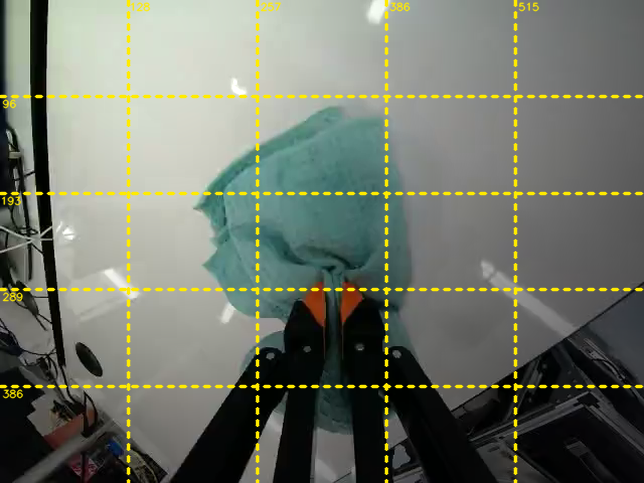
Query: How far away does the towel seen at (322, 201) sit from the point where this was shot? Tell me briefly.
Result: 6.7 inches, roughly.
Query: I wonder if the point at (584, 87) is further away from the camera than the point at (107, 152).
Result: No.
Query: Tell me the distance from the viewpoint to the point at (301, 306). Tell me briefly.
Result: It's about 5.5 inches away.
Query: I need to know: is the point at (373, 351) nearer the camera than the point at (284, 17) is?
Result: Yes.
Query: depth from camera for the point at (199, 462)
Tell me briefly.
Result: The camera is 3.2 inches from the point at (199, 462).
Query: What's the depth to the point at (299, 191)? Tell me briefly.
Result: 6.8 inches or so.
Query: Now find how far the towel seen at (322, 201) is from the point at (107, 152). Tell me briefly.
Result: 11.1 inches
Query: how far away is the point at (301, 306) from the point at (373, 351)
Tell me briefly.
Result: It's about 1.8 inches.
